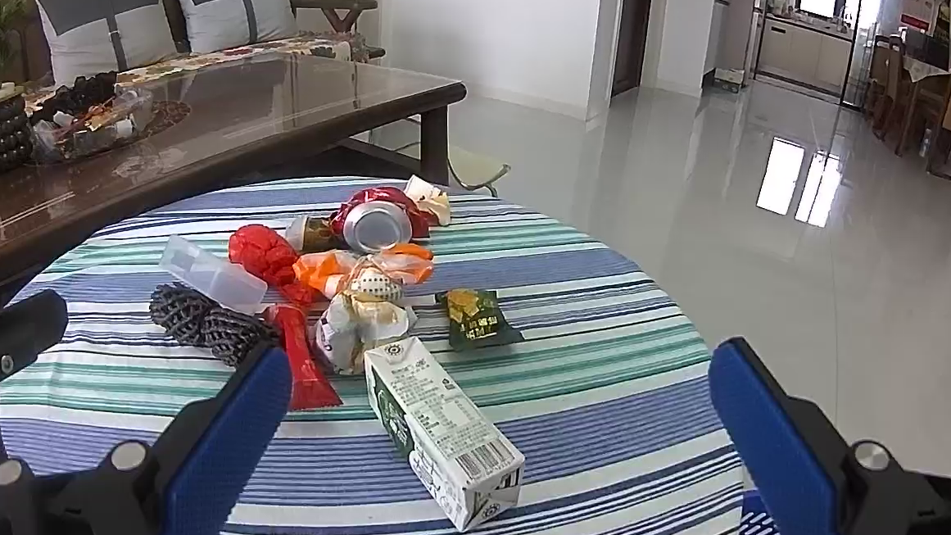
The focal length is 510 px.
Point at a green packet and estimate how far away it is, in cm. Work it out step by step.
Location: (474, 319)
Opposite edges: (446, 325), (503, 311)
Size in the image = √((503 - 446)² + (325 - 311)²) = 59 px
True size ≈ 4.7 cm
Depth = focal length · true size / size in the image = 510 · 4.7 / 59 = 40.6 cm
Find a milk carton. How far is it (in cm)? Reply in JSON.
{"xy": [446, 426], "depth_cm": 24.8}
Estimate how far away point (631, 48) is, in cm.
341.1
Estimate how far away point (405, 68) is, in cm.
315.8
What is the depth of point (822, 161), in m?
2.610
